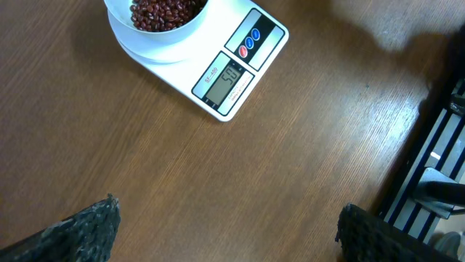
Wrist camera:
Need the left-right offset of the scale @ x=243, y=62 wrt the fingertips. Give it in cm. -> 1.4cm to the right
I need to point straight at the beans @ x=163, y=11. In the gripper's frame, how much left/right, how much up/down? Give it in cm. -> 8.1cm to the left, then 7.8cm up
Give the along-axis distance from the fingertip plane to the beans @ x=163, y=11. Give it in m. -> about 0.237m
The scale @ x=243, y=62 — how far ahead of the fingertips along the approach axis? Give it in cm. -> about 24.6cm
